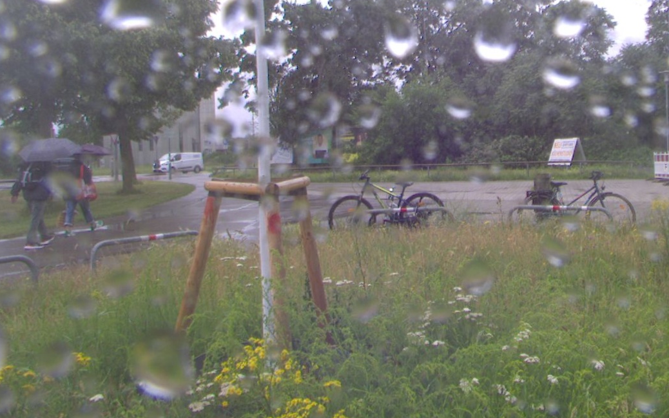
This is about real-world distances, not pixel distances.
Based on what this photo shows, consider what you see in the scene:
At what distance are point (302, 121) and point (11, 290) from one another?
147 ft

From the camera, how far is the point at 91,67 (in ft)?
55.7

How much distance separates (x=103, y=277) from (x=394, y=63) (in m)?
61.3

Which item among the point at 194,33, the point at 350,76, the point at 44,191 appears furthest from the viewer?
the point at 350,76

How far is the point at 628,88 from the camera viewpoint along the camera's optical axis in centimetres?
3990

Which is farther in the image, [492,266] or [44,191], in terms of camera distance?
[44,191]

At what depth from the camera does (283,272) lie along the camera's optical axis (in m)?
6.31

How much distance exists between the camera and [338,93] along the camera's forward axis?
4943 centimetres

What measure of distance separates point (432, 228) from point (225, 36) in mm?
23289

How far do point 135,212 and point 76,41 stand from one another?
4.41 metres

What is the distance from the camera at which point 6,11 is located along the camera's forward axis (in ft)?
52.5

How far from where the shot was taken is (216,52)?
29.8 metres

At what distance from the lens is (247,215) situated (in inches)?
607

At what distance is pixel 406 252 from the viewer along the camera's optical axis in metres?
7.32

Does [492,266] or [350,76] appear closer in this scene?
[492,266]

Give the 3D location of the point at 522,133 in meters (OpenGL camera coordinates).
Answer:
(13.12, 5.03, -42.74)

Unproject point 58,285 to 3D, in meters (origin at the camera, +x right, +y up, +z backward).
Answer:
(-2.59, -0.69, -6.59)

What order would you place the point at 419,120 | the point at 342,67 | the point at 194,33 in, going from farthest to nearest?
1. the point at 342,67
2. the point at 419,120
3. the point at 194,33

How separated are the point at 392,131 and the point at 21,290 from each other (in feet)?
122

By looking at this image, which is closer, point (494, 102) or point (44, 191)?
point (44, 191)

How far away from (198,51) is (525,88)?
73.3 ft

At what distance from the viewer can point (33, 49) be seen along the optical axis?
51.7 ft

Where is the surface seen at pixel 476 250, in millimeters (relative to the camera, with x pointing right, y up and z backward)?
(1623, -459, -7108)
